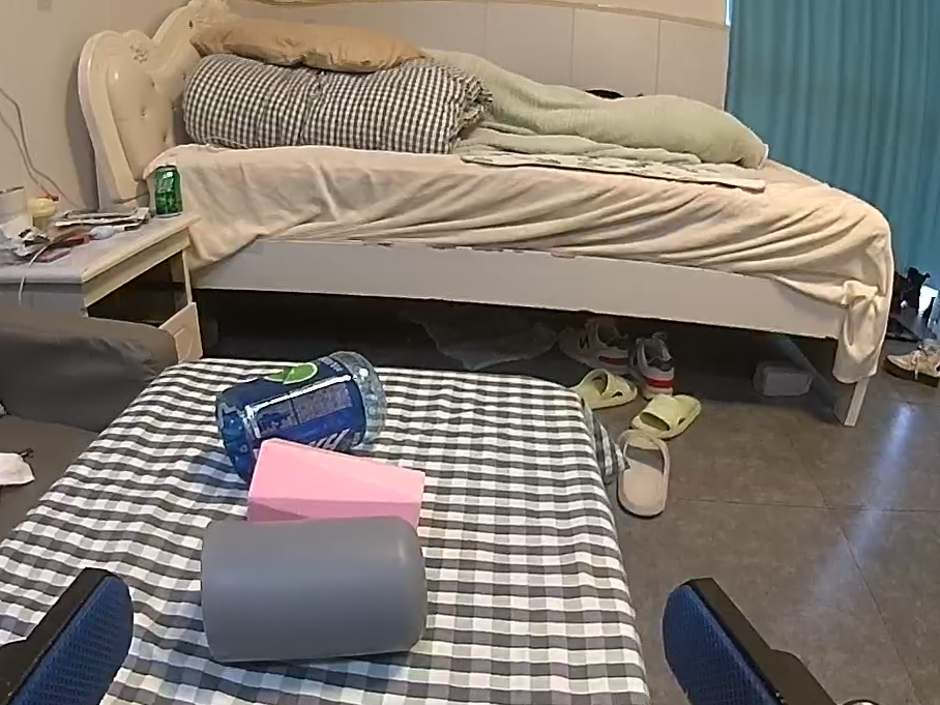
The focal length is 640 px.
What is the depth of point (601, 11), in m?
2.355
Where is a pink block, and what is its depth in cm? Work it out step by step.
Location: (295, 479)
Opposite edges: (252, 479), (423, 487)
Span in pixels = sqrt((423 - 252)^2 + (487 - 479)^2) = 171 px
Physical span: about 9.5 cm
Distance from the camera = focal length * physical span / span in pixels = 640 * 9.5 / 171 = 35.6 cm
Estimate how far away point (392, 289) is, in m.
1.520
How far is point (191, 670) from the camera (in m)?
0.286
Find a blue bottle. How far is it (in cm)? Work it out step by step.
Location: (329, 404)
Opposite edges: (220, 437), (382, 389)
Span in pixels = sqrt((382 - 220)^2 + (437 - 389)^2) = 169 px
Physical span: about 12.0 cm
Distance from the camera = focal length * physical span / span in pixels = 640 * 12.0 / 169 = 45.4 cm
